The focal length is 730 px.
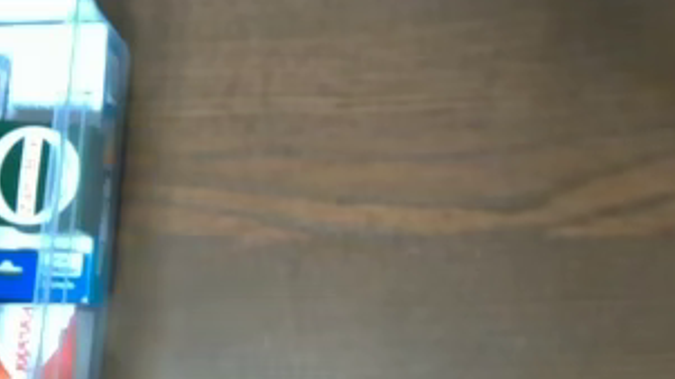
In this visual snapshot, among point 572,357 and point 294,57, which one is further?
point 294,57

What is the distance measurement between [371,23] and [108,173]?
0.187 m

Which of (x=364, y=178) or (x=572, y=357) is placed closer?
(x=572, y=357)

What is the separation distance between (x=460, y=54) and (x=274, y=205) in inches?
5.78

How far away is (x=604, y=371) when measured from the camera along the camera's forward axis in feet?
1.343

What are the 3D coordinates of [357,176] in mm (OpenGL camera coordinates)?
(12, 8, -446)

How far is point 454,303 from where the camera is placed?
425mm

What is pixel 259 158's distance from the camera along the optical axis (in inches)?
17.87

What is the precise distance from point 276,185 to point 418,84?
10.7 cm

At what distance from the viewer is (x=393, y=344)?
0.423 metres

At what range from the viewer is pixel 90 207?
0.419 meters

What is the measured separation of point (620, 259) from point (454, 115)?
12.9 cm

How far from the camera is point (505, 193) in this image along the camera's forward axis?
1.428ft

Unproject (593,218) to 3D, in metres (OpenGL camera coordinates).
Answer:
(0.150, -0.017, -0.427)

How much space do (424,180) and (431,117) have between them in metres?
0.039

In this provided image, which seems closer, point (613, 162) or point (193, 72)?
point (613, 162)

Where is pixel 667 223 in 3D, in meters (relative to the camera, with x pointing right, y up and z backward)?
(0.191, -0.020, -0.423)

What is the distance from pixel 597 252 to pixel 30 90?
350 millimetres

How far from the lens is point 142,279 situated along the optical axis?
44.6cm

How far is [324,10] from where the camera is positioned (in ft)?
1.540

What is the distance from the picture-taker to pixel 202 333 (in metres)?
0.435
